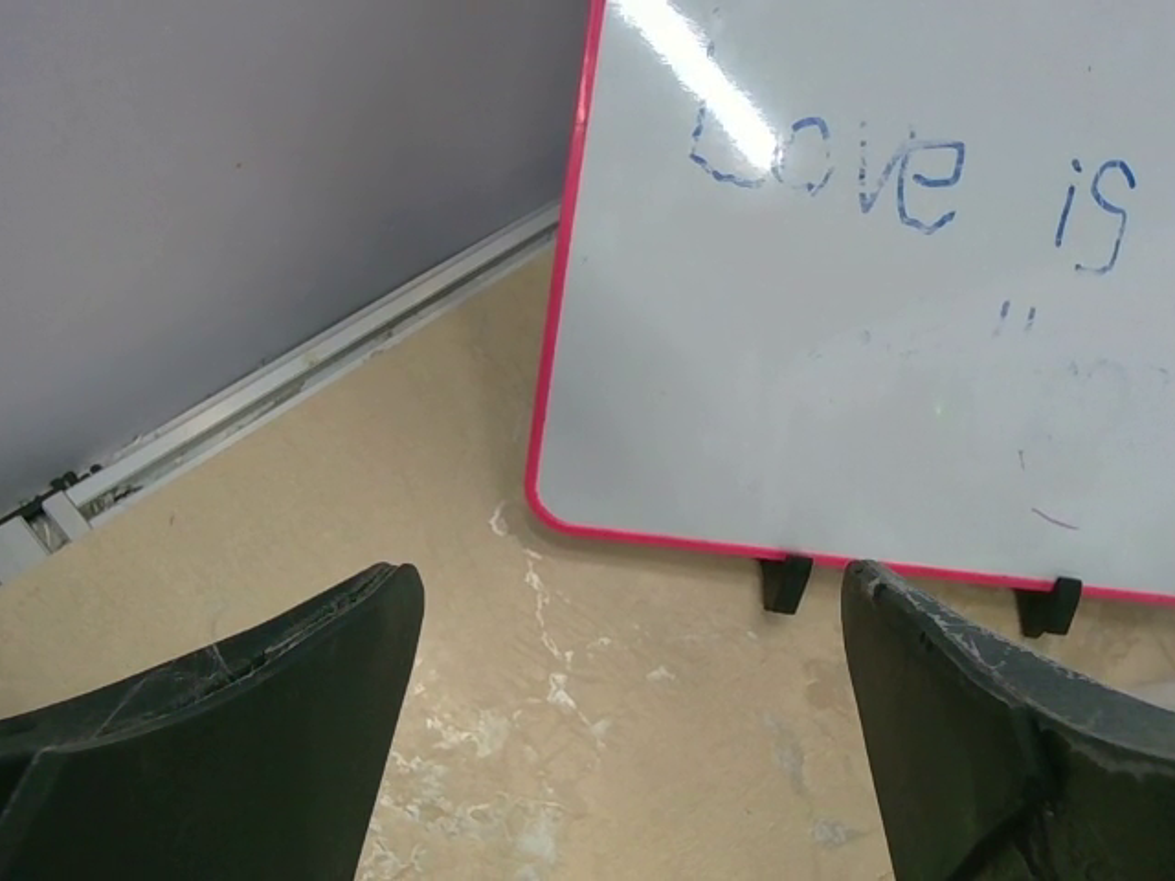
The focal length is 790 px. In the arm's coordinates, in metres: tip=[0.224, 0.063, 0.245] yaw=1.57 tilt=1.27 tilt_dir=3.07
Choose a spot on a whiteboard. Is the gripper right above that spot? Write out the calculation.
Whiteboard: pixel (995, 261)
Where the gripper would land: (526, 717)
Offset right in the picture ≈ 0.176 m
Offset up in the picture ≈ 0.179 m
Picture right, in the arm's axes = (cos(yaw), sin(yaw)) = (cos(1.57), sin(1.57)) = (0.001, 1.000)
Picture up, in the arm's axes = (-sin(yaw), cos(yaw)) = (-1.000, 0.001)
Move = offset right × picture right + offset up × picture up = 0.176 × (0.001, 1.000) + 0.179 × (-1.000, 0.001) = (-0.179, 0.176) m
New position = tip + move = (0.224, 0.063) + (-0.179, 0.176) = (0.045, 0.239) m
Length of the move = √((-0.179)² + 0.176²) = 0.251 m
Lined up (within 0.02 m)? 0.251 ≥ 0.02, so no
